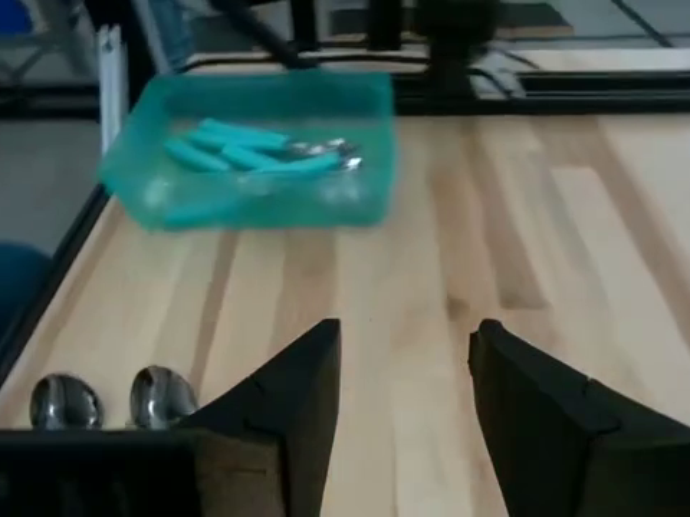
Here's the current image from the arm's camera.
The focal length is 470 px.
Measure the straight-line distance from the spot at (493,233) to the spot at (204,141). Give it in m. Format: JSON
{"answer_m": 0.322}
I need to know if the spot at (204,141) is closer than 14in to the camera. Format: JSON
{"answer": false}
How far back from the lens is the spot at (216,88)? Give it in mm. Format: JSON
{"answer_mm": 535}
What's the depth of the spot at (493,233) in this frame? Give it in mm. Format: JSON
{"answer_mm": 440}
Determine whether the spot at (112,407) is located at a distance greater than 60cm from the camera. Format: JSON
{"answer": false}
